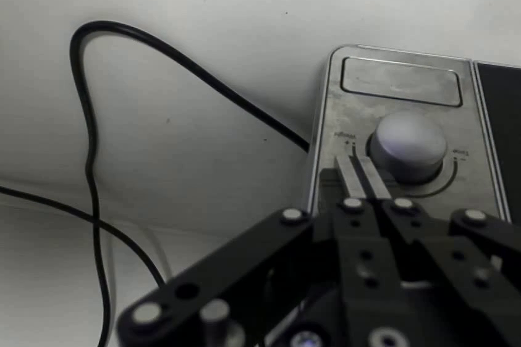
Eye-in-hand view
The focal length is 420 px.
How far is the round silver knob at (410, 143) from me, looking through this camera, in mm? Roughly 177mm.
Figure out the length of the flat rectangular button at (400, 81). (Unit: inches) Roughly 2.4in.
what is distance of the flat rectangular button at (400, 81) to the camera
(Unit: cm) Roughly 21.8cm.
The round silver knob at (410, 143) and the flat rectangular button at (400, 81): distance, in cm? Roughly 5.3cm.
